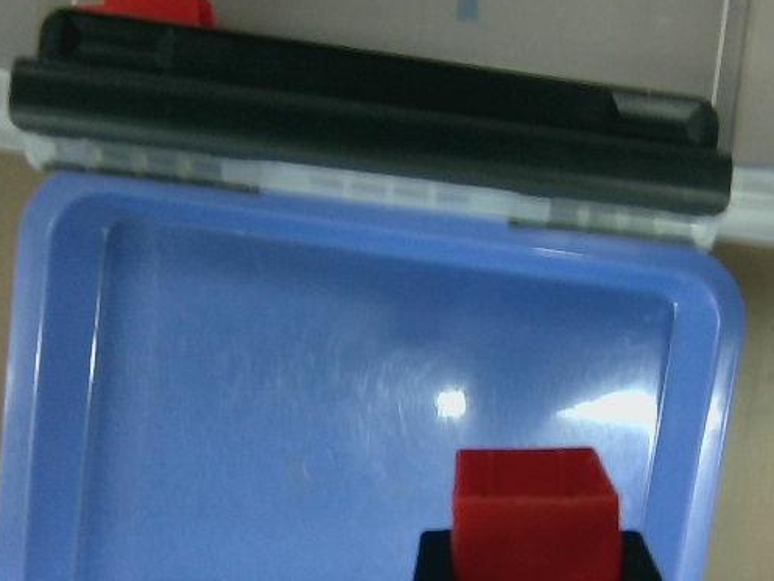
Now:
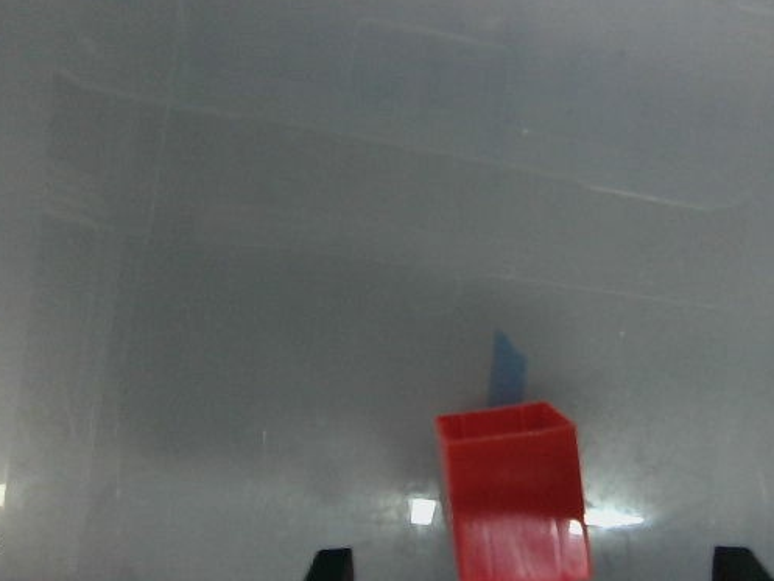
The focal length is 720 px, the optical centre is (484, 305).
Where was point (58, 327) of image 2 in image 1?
out of view
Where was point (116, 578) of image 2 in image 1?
out of view
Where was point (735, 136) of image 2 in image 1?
out of view
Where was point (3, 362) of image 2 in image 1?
out of view
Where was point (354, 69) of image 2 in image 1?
out of view
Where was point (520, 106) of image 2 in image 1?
out of view
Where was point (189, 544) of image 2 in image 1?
out of view
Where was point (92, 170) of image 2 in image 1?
out of view
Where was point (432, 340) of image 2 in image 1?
out of view
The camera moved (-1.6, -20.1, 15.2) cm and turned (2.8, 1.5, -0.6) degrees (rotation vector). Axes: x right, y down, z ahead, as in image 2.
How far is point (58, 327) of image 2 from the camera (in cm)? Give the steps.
Match in image 1: out of view, so can't triangulate
Estimated depth: about 18.3 cm
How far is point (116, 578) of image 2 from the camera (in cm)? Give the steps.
Match in image 1: out of view, so can't triangulate
Estimated depth: about 18.8 cm
